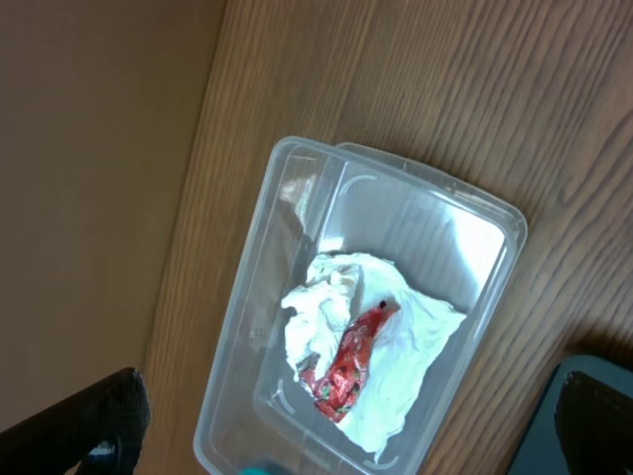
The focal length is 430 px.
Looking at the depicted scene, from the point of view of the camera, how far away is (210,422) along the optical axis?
0.40 m

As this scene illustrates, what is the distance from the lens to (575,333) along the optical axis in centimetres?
31.9

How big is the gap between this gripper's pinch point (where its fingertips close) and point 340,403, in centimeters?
34.2

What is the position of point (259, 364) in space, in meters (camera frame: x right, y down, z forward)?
(-0.061, 0.138, 0.469)

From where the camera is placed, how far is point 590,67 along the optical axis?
0.29m

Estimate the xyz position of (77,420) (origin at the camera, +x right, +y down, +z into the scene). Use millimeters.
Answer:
(-40, 31, 75)

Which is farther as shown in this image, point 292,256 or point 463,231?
point 292,256

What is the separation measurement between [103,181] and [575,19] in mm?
435

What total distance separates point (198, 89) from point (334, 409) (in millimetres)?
365

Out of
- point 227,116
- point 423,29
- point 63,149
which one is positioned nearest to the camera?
point 423,29

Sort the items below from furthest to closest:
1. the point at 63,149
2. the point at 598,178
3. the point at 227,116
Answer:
the point at 227,116 → the point at 63,149 → the point at 598,178

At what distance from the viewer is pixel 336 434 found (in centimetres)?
44.3

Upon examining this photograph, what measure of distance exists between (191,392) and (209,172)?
0.923 feet

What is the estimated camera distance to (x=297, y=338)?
420mm

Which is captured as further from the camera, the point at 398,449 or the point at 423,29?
the point at 398,449

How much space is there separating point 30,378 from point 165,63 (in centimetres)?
35.5

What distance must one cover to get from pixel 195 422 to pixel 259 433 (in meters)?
0.11

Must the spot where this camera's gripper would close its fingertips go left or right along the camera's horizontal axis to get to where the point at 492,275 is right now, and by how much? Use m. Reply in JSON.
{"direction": "right", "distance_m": 0.138}

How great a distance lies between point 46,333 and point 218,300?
17.3 centimetres

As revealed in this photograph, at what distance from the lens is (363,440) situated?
41.9 centimetres

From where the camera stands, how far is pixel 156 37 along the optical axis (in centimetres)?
41.4

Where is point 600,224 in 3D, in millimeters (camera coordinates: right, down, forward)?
(211, -9, 301)

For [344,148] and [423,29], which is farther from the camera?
[344,148]

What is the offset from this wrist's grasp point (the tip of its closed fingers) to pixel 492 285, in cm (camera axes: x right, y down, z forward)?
(13.9, 0.5, 24.9)

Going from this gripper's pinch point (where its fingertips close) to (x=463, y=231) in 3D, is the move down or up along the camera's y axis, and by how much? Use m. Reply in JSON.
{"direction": "up", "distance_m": 0.039}

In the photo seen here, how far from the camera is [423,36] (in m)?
0.35

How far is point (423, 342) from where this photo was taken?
1.219 ft
